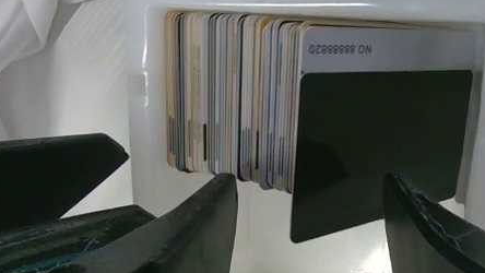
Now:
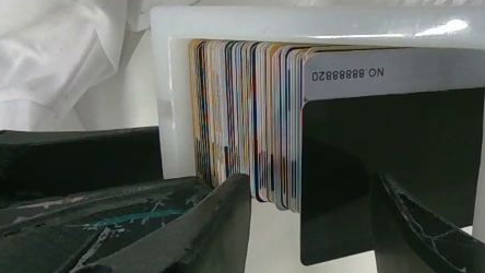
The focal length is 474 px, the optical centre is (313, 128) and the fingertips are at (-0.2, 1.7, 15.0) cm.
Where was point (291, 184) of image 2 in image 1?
[278, 162]
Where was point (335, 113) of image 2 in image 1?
[333, 87]
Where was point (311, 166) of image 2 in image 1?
[301, 139]
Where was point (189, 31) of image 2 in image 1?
out of view
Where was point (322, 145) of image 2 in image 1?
[316, 121]
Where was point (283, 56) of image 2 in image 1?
[275, 29]
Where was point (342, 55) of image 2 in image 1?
[339, 29]
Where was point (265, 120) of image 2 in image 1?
[252, 95]
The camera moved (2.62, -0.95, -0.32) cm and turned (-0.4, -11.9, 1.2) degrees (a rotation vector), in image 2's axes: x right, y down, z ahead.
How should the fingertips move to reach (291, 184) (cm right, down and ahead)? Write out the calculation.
Same point in image 1: (278, 162)
Lens distortion: small
Without the rotation = (278, 162) rotated by (0.4, 11.9, -1.2) degrees = (378, 159)
Parallax in x = 378 - 291 = 87 px
Pixels from centre = 378 - 313 = 65 px
Depth = (focal length · move right - pixels from centre · move ahead) / parallax = (474 · 2.62 - 65 · (-0.32)) / 87 = (1241.88 - (-20.8)) / 87 = 1262.68 / 87 = 14.5 cm
Right of the camera = (x - centre x) · depth / focal length = (291 - 313) · 14.5 / 474 = -0.7 cm
Down from the camera = (y - centre y) · depth / focal length = (184 - 128) · 14.5 / 474 = 1.7 cm
Offset = (right, down, depth) - fingertips = (-0.7, 1.7, 14.5) - (-0.2, 1.7, 15.0) = (-0.5, 0.0, -0.5) cm
Between the fingers? yes
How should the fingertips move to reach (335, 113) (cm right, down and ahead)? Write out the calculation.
Same point in image 1: (333, 87)
Lens distortion: small
Without the rotation = (333, 87) rotated by (0.4, 11.9, -1.2) degrees = (433, 81)
Parallax in x = 433 - 335 = 98 px
Pixels from centre = 433 - 313 = 120 px
Depth = (focal length · move right - pixels from centre · move ahead) / parallax = (474 · 2.62 - 120 · (-0.32)) / 98 = (1241.88 - (-38.4)) / 98 = 1280.28 / 98 = 13.1 cm
Right of the camera = (x - centre x) · depth / focal length = (335 - 313) · 13.1 / 474 = 0.6 cm
Down from the camera = (y - centre y) · depth / focal length = (113 - 128) · 13.1 / 474 = -0.4 cm
Offset = (right, down, depth) - fingertips = (0.6, -0.4, 13.1) - (-0.2, 1.7, 15.0) = (0.8, -2.1, -1.9) cm
Between the fingers? no
